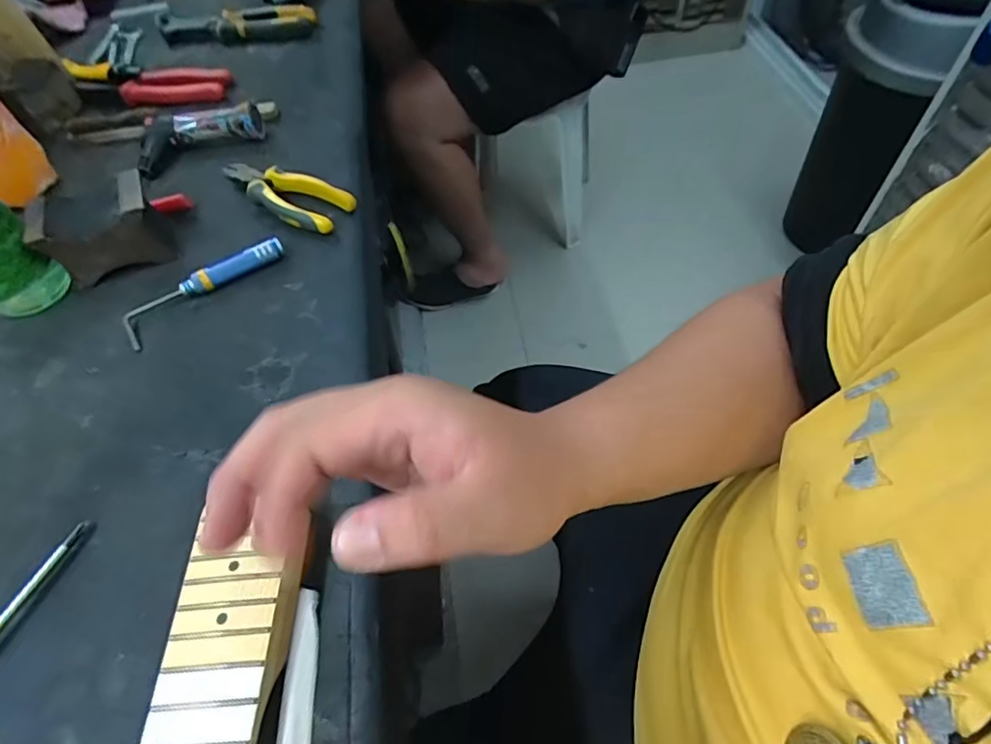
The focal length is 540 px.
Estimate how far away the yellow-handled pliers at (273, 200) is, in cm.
51.9
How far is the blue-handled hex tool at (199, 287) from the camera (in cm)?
45.8
